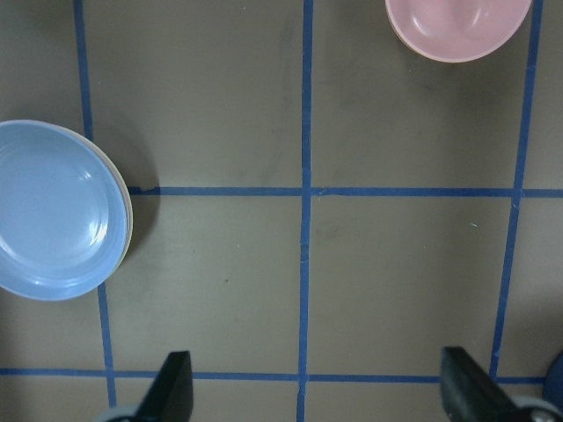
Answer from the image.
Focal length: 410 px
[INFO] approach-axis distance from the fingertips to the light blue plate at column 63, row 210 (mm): 315
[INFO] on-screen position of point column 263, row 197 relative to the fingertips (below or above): above
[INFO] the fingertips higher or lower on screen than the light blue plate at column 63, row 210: lower
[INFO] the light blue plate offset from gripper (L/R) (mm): 267 to the left
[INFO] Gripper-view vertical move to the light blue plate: up
